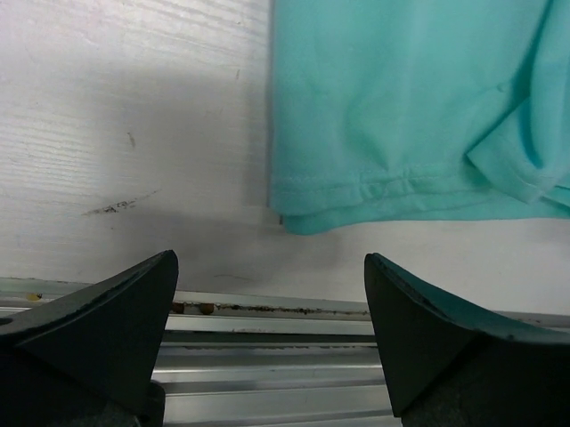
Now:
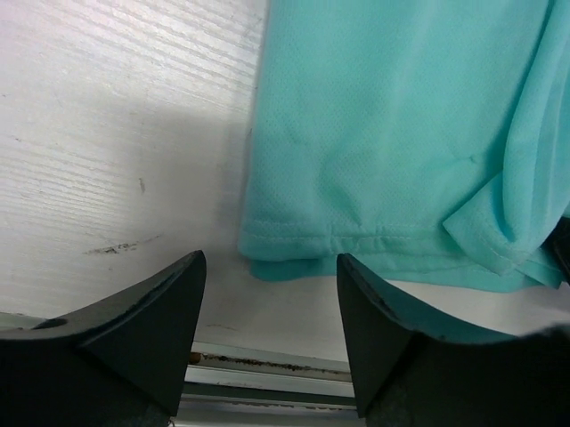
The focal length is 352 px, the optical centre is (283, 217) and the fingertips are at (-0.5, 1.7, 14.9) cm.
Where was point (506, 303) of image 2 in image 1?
[534, 231]
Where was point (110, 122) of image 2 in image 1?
[88, 74]
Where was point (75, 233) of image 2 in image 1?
[71, 195]
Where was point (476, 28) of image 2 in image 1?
out of view
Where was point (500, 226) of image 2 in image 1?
[527, 153]
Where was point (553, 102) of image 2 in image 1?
out of view
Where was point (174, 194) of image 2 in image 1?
[166, 146]
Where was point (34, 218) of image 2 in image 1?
[28, 183]
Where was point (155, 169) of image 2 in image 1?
[143, 121]
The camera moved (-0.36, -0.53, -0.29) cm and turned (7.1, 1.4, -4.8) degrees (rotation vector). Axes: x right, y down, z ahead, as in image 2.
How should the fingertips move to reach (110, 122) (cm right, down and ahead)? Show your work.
Match in image 1: (88, 74)
Lens distortion: small
With the camera's turn undone = (88, 74) rotated by (-7.1, -1.4, 4.8) degrees = (96, 106)
Shift in y = 106 − 122 = -16 px
Pixels from centre = 106 − 217 = -111 px
Depth = (focal length × move down − pixels from centre × move ahead) / shift = (352 × (-0.53) − (-111) × (-0.29)) / (-16) = (-186.56 − 32.19) / (-16) = -218.75 / (-16) = 13.7 cm
Right of the camera = (x − centre x) × depth / focal length = (110 − 283) × 13.7 / 352 = -6.7 cm
Down from the camera = (y − centre y) × depth / focal length = (122 − 217) × 13.7 / 352 = -3.7 cm
From the fingertips = (right, down, depth) − fingertips = (-6.7, -3.7, 13.7) − (-0.5, 1.7, 14.9) = (-6.2, -5.4, -1.2) cm
Between the fingers? no
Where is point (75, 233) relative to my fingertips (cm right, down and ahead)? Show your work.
Match in image 1: (71, 195)
Lens distortion: small
With the camera's turn undone = (71, 195) rotated by (-7.1, -1.4, 4.8) degrees = (61, 220)
Shift in x = 61 − 75 = -14 px
Pixels from centre = 61 − 283 = -222 px
Depth = (focal length × move right − pixels from centre × move ahead) / shift = (352 × (-0.36) − (-222) × (-0.29)) / (-14) = (-126.72 − 64.38) / (-14) = -191.1 / (-14) = 13.7 cm
Right of the camera = (x − centre x) × depth / focal length = (75 − 283) × 13.7 / 352 = -8.1 cm
Down from the camera = (y − centre y) × depth / focal length = (233 − 217) × 13.7 / 352 = 0.6 cm
From the fingertips = (right, down, depth) − fingertips = (-8.1, 0.6, 13.7) − (-0.5, 1.7, 14.9) = (-7.6, -1.1, -1.2) cm
Between the fingers? no
